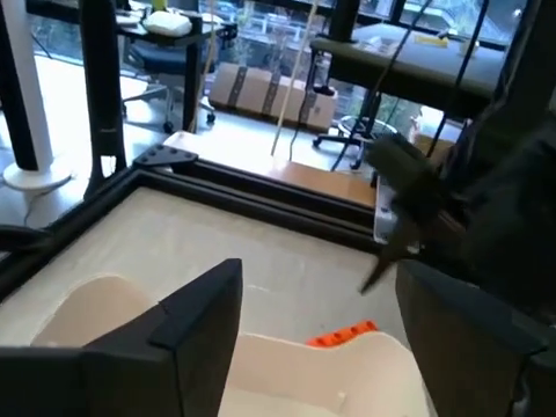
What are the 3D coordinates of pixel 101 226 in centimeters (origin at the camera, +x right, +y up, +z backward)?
(-17.9, -1.8, -37.6)

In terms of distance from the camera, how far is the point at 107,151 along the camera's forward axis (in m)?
1.845

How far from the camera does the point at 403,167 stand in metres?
0.219

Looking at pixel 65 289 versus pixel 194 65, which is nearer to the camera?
pixel 65 289

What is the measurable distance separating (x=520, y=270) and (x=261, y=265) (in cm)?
24.3

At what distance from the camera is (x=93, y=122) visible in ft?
5.786

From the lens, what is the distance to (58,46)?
114.25 inches

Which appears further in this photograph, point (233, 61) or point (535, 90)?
point (233, 61)

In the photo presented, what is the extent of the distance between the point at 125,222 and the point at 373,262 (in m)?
0.267

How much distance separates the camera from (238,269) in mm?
99

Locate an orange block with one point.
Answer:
(342, 336)

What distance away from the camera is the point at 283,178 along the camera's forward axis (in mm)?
512

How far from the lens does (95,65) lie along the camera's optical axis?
5.365 ft

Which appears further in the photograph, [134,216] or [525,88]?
[134,216]

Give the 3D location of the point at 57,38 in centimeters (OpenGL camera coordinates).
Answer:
(-171.3, 131.6, -287.3)

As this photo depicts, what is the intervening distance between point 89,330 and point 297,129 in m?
2.903

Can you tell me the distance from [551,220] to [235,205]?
327 millimetres

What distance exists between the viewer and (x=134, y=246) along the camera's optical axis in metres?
0.361
